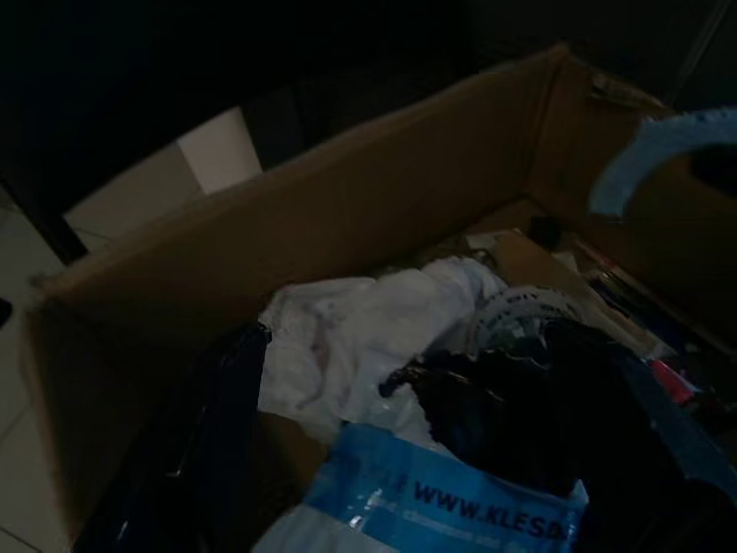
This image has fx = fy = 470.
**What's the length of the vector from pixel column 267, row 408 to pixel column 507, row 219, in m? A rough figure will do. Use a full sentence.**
distance from pixel column 267, row 408 to pixel column 507, row 219 is roughly 0.30 m

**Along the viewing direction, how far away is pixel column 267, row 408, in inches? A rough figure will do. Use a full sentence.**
The camera sees pixel column 267, row 408 at a depth of 12 in.

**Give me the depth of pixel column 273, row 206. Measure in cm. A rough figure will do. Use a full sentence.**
From the viewpoint of this photo, pixel column 273, row 206 is 31 cm away.

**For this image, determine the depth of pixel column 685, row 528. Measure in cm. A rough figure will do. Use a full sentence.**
Pixel column 685, row 528 lies at roughly 6 cm from the camera.

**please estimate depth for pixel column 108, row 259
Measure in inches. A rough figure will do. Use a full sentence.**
Along the camera's viewing axis, pixel column 108, row 259 is 11 in out.

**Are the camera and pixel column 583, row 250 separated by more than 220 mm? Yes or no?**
Yes

